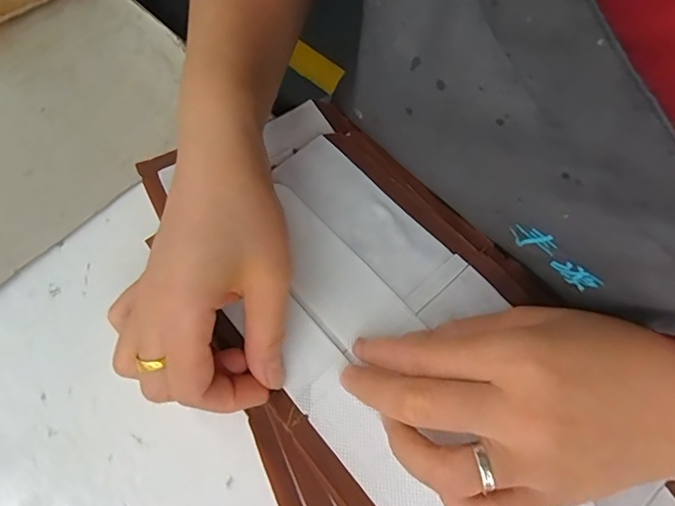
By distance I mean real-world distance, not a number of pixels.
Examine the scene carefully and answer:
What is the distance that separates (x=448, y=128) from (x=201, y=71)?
0.390 ft

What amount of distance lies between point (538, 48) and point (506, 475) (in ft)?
0.474

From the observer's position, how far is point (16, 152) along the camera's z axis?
0.294m

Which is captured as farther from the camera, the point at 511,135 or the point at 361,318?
the point at 361,318

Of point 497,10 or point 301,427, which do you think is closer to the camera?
point 497,10

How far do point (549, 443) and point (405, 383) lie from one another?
0.052m

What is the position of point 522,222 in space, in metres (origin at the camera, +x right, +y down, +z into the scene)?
(0.073, -0.013, 0.210)

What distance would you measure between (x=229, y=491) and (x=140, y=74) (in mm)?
258

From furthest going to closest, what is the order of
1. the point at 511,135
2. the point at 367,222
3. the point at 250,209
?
the point at 367,222 → the point at 250,209 → the point at 511,135

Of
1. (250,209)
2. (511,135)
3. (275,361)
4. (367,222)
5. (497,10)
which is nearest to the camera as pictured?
(497,10)

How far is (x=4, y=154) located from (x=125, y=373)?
0.178 meters

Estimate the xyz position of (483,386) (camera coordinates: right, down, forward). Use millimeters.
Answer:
(52, 48, 195)

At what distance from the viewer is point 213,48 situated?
23.8 cm

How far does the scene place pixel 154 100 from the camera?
0.312 meters

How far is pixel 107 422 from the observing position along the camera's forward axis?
237 mm

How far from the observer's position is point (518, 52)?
0.542ft

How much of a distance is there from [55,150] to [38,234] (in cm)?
6.0

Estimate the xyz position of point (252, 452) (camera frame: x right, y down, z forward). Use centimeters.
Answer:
(-3.9, 8.9, 23.3)

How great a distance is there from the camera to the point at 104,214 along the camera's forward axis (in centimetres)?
27.9

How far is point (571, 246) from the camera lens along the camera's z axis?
0.202 metres

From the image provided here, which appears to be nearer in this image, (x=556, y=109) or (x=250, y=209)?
(x=556, y=109)

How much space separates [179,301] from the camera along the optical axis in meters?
0.194

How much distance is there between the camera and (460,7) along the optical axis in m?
0.176
